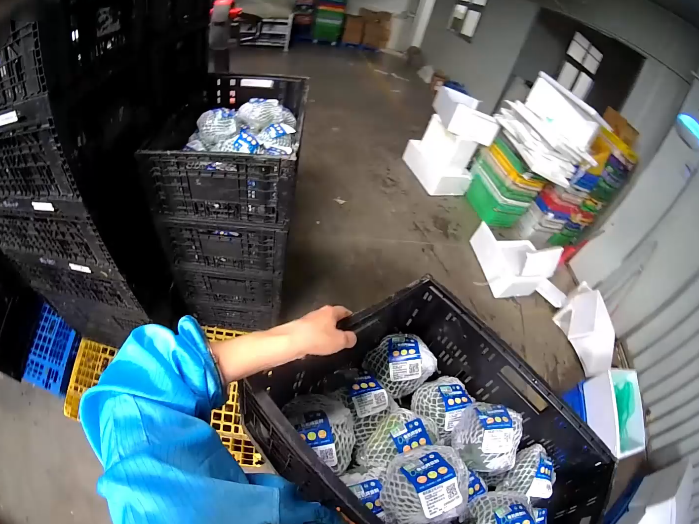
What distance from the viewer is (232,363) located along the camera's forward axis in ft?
0.925

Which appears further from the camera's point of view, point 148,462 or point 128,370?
point 128,370

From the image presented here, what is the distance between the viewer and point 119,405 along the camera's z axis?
0.585 ft

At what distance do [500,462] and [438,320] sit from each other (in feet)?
1.005

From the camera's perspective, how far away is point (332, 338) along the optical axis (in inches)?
13.60

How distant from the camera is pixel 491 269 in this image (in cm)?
218.4

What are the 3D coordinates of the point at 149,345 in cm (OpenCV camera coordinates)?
(-19.6, 8.3, 24.4)

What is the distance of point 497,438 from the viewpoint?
14.52 inches

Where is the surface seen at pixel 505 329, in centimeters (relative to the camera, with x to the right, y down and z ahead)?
(128.1, 54.3, 220.5)

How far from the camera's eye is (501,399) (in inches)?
20.01

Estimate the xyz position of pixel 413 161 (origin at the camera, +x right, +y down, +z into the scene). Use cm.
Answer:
(71.3, -109.7, 315.2)

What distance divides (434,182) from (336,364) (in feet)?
8.460

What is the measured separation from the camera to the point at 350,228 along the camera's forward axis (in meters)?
2.246

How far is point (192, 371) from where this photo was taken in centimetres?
23.6

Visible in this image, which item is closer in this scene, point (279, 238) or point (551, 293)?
point (279, 238)

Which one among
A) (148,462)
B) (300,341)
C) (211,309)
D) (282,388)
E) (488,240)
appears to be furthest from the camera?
(488,240)

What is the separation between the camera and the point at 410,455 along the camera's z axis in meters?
0.363

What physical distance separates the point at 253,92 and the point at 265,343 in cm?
111.3

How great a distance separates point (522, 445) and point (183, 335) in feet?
2.137

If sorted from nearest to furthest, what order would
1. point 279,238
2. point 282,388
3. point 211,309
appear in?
point 282,388
point 279,238
point 211,309

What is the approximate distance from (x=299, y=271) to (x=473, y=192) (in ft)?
6.358

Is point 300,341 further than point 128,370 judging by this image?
Yes

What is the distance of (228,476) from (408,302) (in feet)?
1.636
